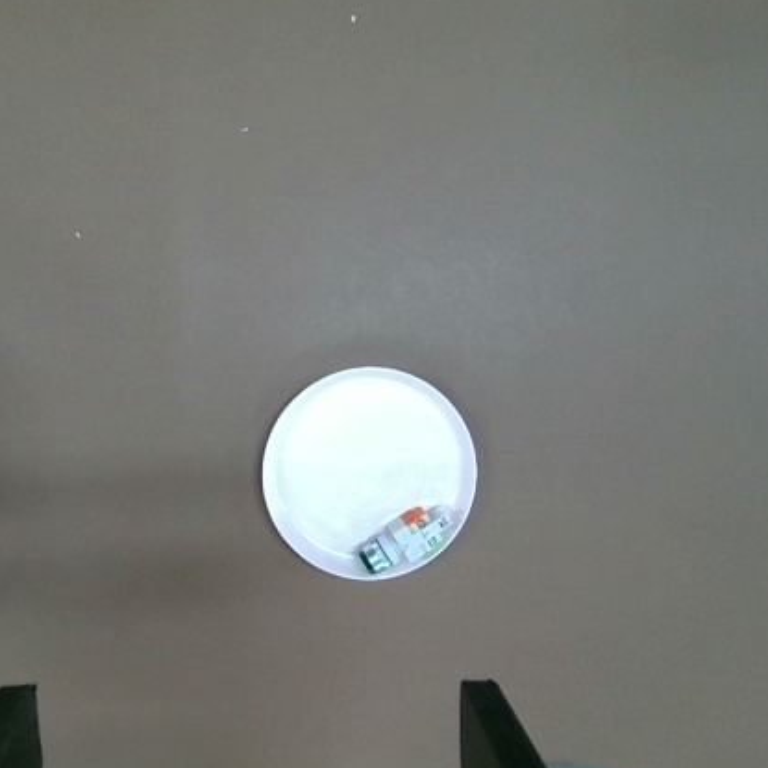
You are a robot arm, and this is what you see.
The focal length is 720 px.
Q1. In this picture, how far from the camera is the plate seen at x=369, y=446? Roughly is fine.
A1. 63 cm

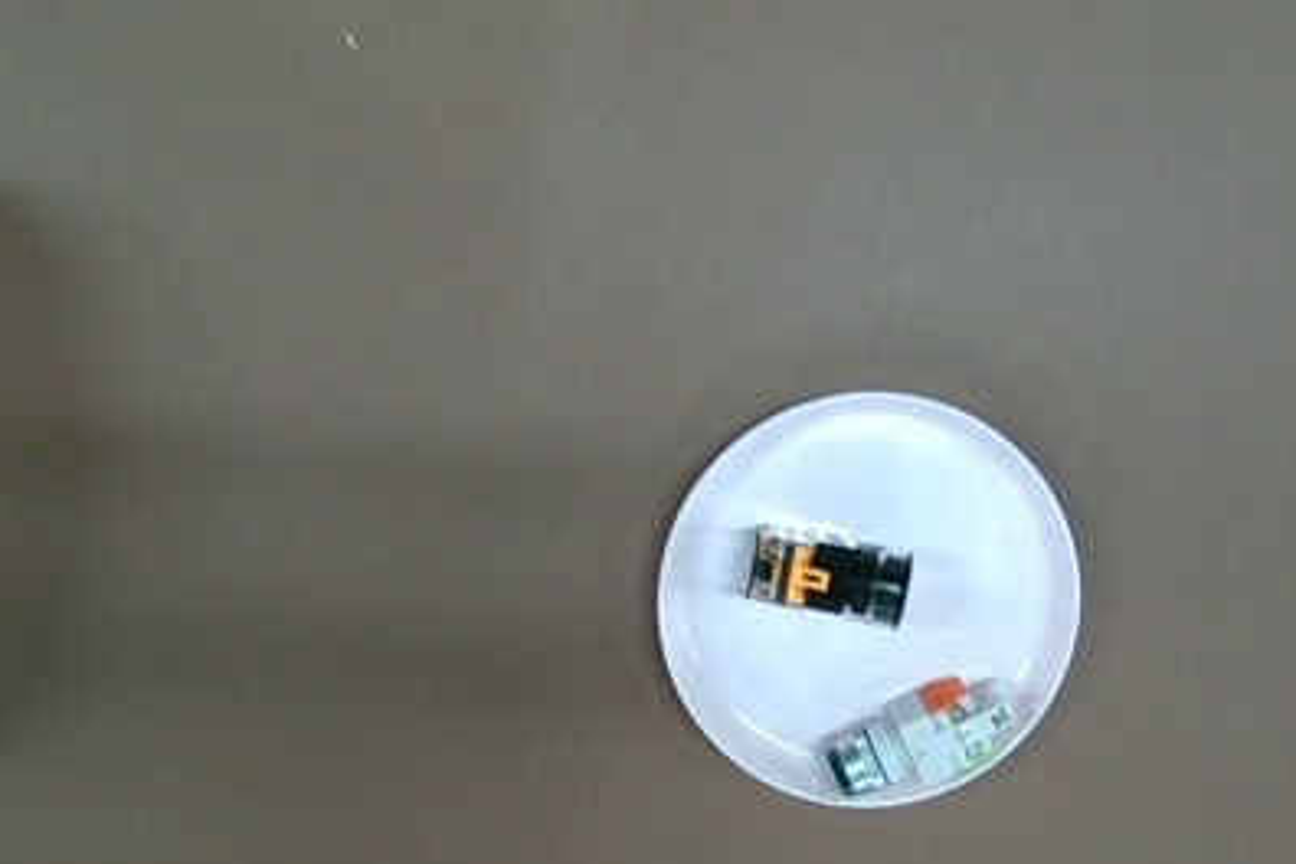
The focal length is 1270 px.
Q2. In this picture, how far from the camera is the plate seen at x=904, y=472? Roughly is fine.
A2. 56 cm

